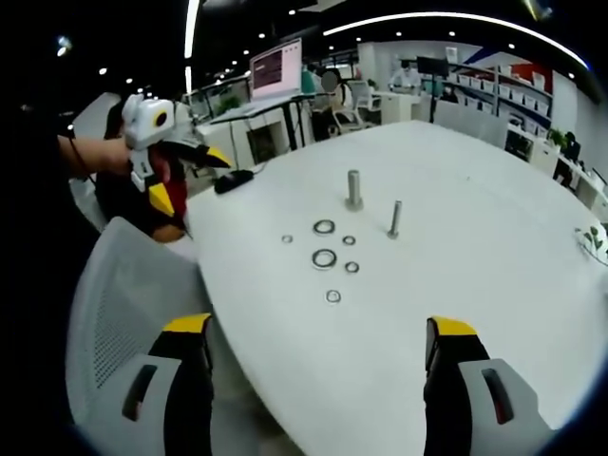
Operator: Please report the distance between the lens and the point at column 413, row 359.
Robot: roughly 14.7 centimetres
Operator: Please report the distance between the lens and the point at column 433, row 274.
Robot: roughly 21.6 centimetres
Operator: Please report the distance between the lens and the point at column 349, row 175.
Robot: roughly 29.9 centimetres
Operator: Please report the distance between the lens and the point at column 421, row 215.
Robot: roughly 30.1 centimetres
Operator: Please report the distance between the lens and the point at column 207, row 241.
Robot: roughly 32.5 centimetres
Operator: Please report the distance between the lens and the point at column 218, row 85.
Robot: roughly 293.0 centimetres
